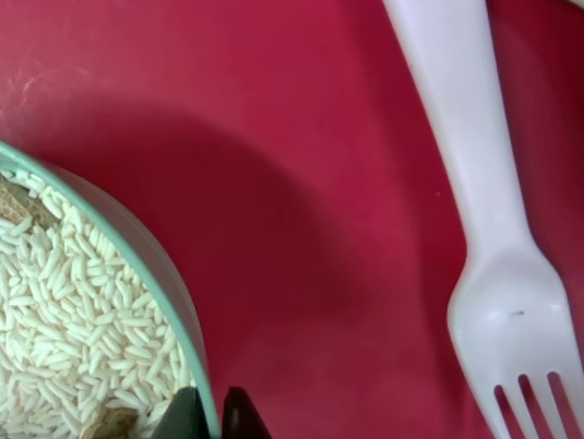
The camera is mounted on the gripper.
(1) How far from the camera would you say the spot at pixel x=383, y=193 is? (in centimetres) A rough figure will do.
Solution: 12
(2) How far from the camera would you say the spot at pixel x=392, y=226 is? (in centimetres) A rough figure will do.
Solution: 12
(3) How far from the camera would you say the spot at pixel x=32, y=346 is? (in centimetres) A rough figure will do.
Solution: 11
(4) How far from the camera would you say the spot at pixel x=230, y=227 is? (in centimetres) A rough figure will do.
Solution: 12
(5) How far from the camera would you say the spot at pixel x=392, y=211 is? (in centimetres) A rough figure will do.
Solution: 12
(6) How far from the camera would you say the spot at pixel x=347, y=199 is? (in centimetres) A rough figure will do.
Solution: 12
